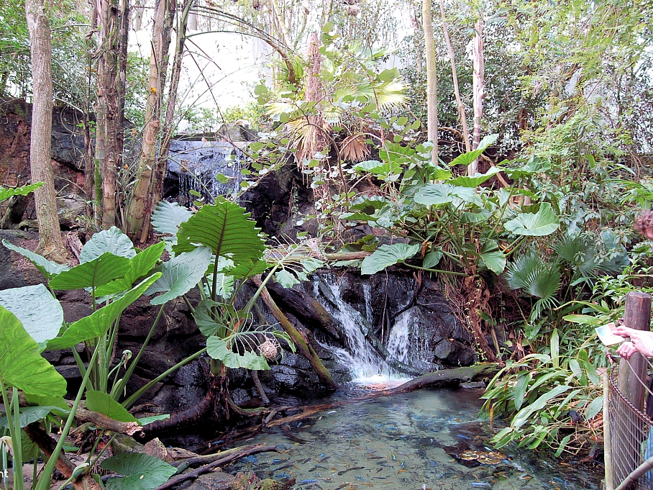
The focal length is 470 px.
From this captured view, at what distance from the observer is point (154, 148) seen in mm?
4173

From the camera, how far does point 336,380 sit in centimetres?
540

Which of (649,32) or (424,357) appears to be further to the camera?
(424,357)

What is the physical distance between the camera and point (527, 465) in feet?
10.4

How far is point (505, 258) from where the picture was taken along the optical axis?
15.9 ft

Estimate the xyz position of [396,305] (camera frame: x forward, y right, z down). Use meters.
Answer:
(6.47, 0.96, 0.83)

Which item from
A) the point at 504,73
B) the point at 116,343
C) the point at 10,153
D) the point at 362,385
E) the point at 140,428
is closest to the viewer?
the point at 140,428

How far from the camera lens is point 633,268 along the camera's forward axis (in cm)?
407

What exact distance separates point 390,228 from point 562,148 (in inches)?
80.1

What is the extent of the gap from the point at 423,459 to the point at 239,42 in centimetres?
735

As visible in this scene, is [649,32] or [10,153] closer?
[649,32]

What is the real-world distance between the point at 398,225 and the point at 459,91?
21.0 ft

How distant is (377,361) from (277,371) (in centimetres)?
145

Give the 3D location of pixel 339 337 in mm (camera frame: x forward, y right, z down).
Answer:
(5940, 167, 1158)

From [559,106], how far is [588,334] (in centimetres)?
354

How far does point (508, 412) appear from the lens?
3.97 metres

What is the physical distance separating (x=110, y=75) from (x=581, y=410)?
433 centimetres

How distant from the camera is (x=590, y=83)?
22.9 ft

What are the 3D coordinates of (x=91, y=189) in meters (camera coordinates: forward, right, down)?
(3.94, -1.97, -0.46)

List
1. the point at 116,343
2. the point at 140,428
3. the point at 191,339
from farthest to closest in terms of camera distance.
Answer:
the point at 191,339 > the point at 116,343 > the point at 140,428

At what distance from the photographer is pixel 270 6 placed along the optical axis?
8.52 m

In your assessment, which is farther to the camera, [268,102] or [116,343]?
[268,102]

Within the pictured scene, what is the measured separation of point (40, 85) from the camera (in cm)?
373
